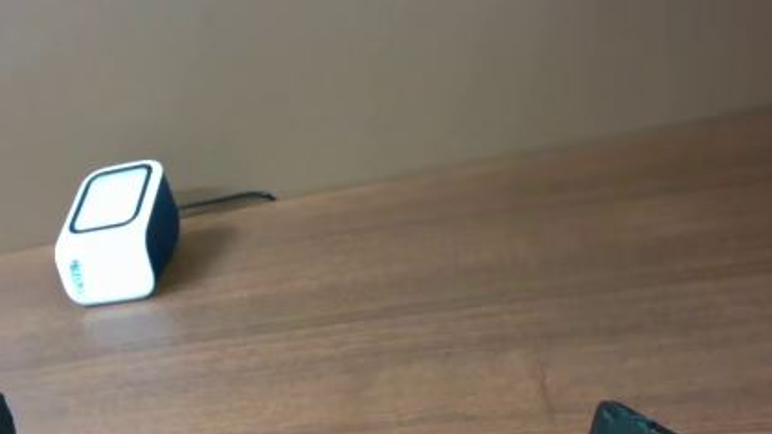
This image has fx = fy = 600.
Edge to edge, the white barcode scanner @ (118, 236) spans 12 centimeters.
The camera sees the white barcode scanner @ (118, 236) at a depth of 51 centimeters.
